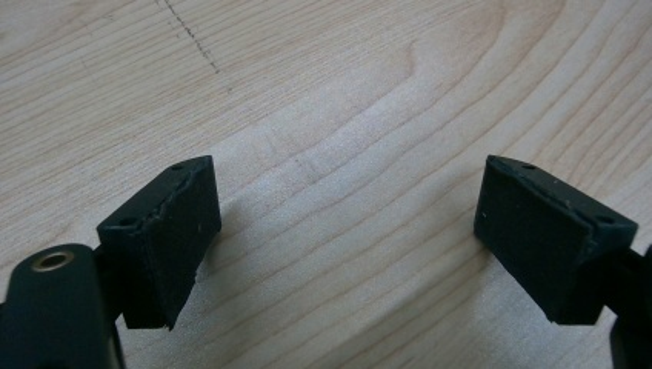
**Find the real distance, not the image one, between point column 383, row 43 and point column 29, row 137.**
Approx. 0.135 meters

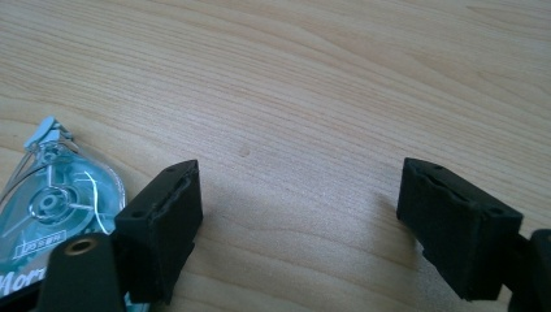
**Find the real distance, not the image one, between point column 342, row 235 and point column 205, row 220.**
Approx. 0.050 meters

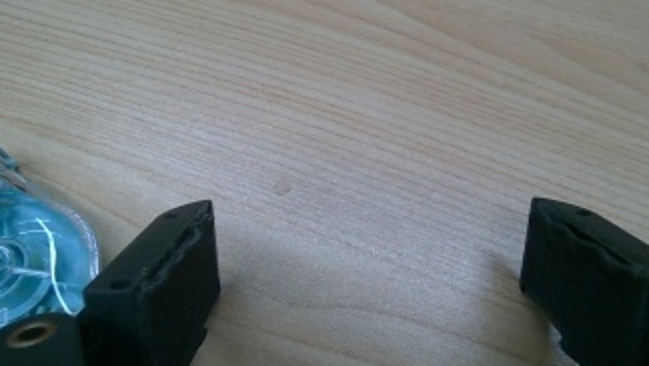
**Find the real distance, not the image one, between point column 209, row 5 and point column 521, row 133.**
Approx. 0.116 meters

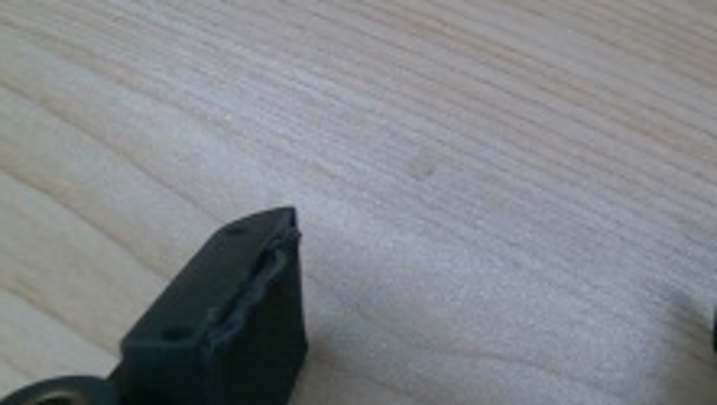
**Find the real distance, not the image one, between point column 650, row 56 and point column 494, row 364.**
Approx. 0.068 meters

